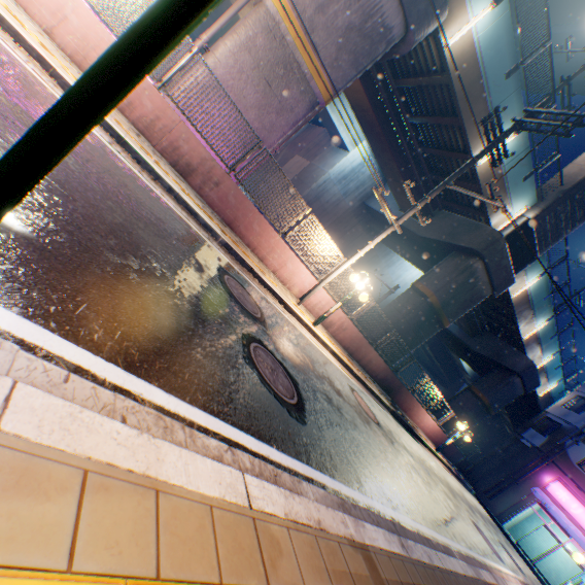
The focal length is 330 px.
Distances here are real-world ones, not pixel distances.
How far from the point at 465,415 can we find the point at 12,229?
29788 millimetres

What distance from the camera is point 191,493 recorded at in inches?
62.0

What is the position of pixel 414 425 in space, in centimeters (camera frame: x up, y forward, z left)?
(-767, 1927, -696)

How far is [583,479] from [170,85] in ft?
108

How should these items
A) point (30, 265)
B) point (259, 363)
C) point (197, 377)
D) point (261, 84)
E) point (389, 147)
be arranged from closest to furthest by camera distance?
1. point (30, 265)
2. point (197, 377)
3. point (259, 363)
4. point (261, 84)
5. point (389, 147)

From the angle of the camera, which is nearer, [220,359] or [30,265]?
[30,265]

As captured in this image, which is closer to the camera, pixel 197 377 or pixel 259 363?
pixel 197 377

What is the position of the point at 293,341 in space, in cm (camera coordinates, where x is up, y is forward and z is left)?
(-111, 745, 1)

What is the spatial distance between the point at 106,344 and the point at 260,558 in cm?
153

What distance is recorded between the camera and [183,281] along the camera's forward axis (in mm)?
4144

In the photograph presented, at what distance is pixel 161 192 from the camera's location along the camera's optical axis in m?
6.51

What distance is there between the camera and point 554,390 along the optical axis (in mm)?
30730

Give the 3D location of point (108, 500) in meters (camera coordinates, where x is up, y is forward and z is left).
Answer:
(-0.78, 1.21, 0.70)

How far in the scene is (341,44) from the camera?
972 centimetres

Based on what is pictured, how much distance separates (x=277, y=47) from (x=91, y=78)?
1098cm

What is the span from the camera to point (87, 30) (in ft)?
21.4

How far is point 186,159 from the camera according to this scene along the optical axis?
8401 millimetres

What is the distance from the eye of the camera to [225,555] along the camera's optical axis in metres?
1.50

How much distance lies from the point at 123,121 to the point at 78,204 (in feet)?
17.4

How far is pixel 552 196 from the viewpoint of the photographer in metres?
16.7

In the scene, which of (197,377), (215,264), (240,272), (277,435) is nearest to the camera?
(197,377)

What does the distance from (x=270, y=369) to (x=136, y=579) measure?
11.8 feet
